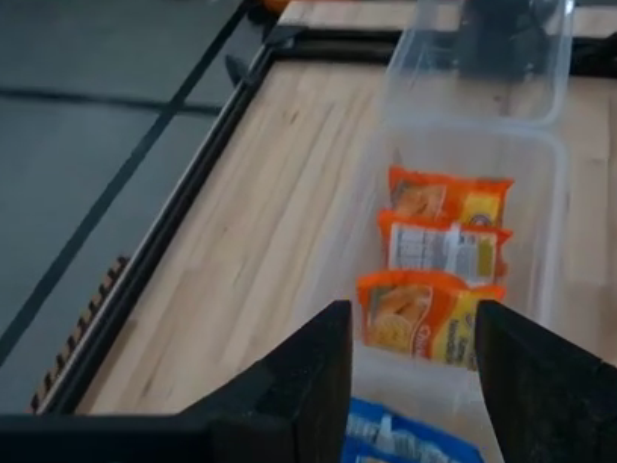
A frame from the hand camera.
How far away does the surface at (279, 58) sit from the point where this was shot?
Answer: 85.3 cm.
From where the camera stands, is the surface at (37, 74) or the surface at (347, 31) closer?
Answer: The surface at (347, 31).
In this picture, how far from the camera is the surface at (300, 264)?
Answer: 59.4 cm.
Find the distance between the surface at (37, 74) and the surface at (221, 103).
Answer: 114.3 cm.
In the actual world, the surface at (347, 31) is how far from the surface at (49, 74)?
Answer: 241.3 cm.
In this photo, does the surface at (221, 103) lie less than 500 cm from the point the shot was taken from? Reply YES or NO.
Answer: YES.
The surface at (289, 235) is how far from the camera?
Answer: 62.4 cm.
Distance of the surface at (49, 74) from camera < 500 cm? Reply YES or NO.
Answer: YES.
